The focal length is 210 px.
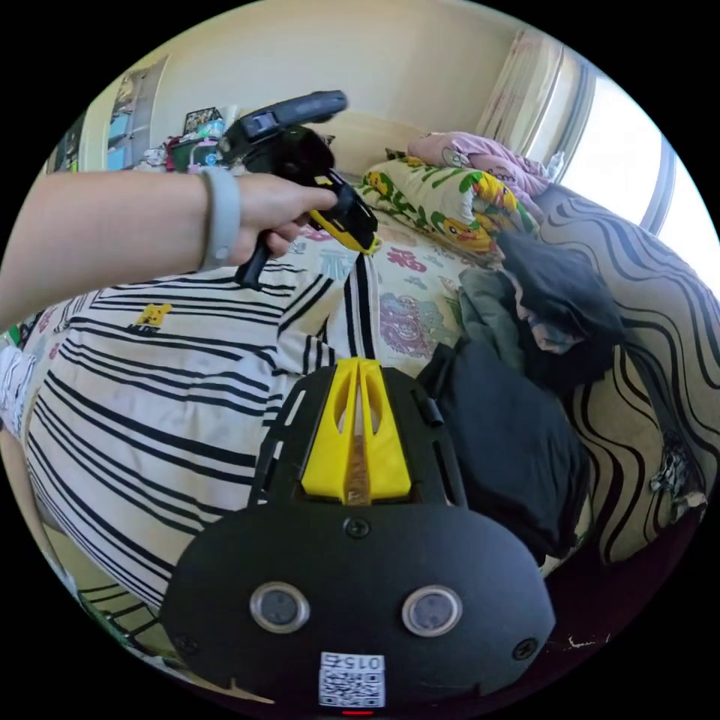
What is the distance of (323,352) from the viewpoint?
347mm

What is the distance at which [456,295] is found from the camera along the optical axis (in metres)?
0.595

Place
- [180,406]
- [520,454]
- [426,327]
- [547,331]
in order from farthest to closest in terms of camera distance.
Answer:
[426,327]
[547,331]
[180,406]
[520,454]

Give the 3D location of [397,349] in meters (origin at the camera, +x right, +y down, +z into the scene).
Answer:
(0.068, -0.031, 0.392)

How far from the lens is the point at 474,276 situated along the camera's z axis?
503 mm

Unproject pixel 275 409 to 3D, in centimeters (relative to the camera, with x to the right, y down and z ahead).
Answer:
(-11.8, 5.8, 27.0)

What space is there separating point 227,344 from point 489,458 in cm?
38.9

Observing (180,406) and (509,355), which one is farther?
(509,355)

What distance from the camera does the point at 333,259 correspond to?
533 millimetres

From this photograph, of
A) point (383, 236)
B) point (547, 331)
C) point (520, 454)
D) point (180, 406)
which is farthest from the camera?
point (383, 236)

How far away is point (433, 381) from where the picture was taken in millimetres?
247

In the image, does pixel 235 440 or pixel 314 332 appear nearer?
pixel 235 440

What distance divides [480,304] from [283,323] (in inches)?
18.00

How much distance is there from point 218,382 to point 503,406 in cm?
36.9

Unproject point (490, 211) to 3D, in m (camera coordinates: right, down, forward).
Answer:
(0.578, -0.696, 0.691)

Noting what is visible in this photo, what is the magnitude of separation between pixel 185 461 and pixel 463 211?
42.43 inches

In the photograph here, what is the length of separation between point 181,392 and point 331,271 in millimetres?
417

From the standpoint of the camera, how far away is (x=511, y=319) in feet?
1.367

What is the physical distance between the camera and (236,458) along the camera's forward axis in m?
0.223

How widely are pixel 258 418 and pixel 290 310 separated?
0.709ft

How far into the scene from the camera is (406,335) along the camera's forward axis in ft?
1.382

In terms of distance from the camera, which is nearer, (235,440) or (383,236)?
(235,440)

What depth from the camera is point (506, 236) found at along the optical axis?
349 mm
